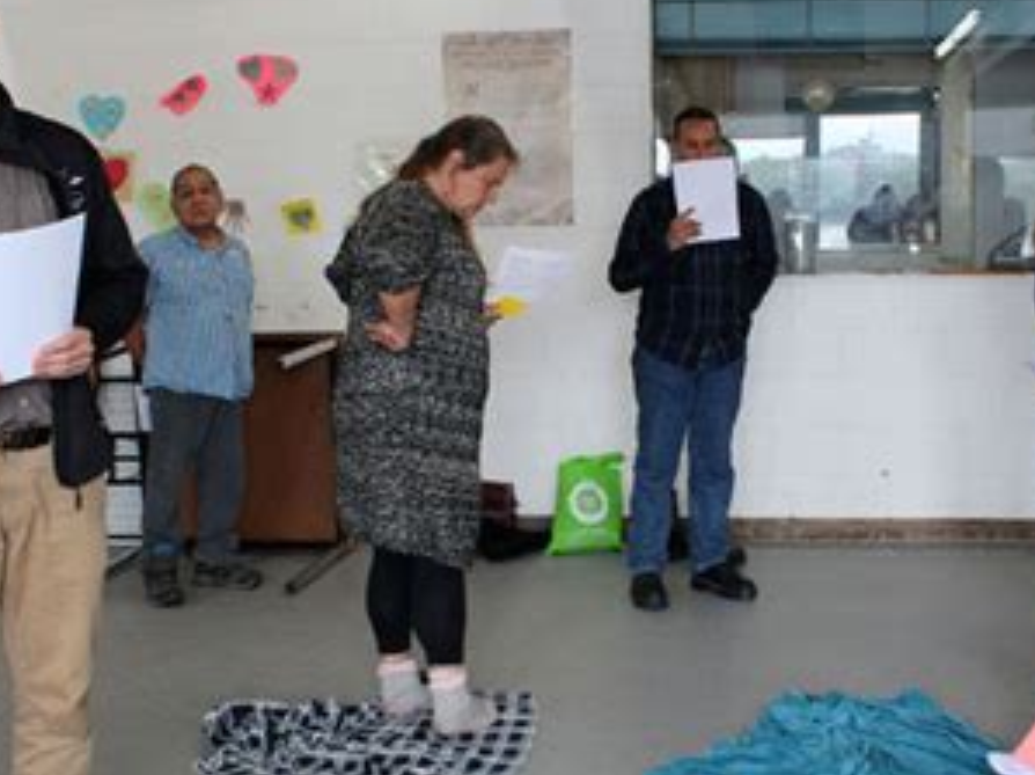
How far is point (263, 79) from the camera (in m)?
6.02
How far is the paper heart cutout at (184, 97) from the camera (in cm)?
605.9
